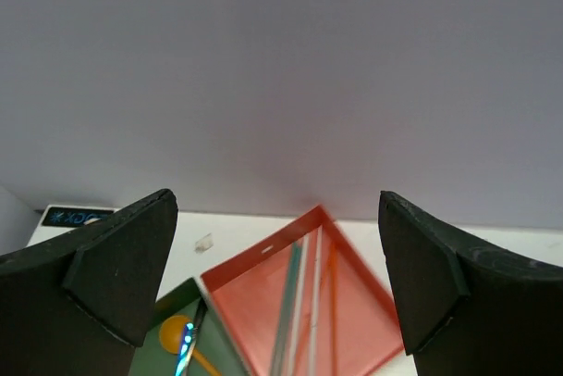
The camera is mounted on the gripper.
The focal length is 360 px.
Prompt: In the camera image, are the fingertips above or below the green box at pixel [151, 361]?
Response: above

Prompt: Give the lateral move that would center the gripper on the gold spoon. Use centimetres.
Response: left 14.0 centimeters

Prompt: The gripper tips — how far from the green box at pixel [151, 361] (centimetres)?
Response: 40.8 centimeters

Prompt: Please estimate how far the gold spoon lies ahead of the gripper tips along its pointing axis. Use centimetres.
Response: 3.9 centimeters

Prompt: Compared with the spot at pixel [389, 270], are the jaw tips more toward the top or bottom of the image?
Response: top

